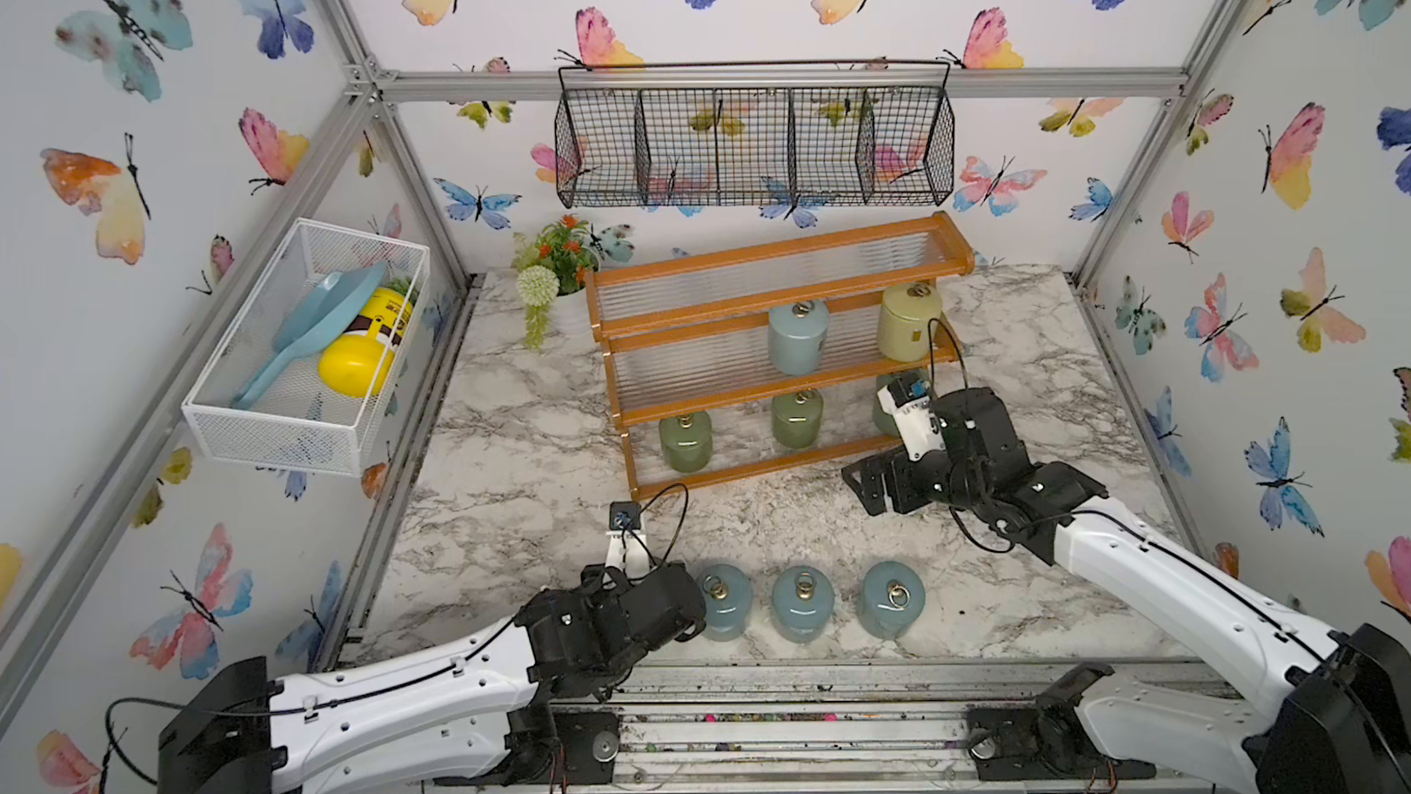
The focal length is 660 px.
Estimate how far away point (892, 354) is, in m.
0.919
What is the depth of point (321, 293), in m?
0.799
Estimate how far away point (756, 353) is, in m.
0.928
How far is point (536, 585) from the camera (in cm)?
87.7
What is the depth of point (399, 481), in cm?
102.8
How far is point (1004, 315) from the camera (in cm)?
117.8
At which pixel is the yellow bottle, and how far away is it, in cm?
(358, 364), 71.0 cm
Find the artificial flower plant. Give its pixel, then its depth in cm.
(555, 259), 105.3 cm
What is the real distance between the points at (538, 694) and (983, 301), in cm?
97.0
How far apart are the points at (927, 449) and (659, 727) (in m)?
0.454
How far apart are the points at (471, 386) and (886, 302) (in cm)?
68.6
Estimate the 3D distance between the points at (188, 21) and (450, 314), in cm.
62.7
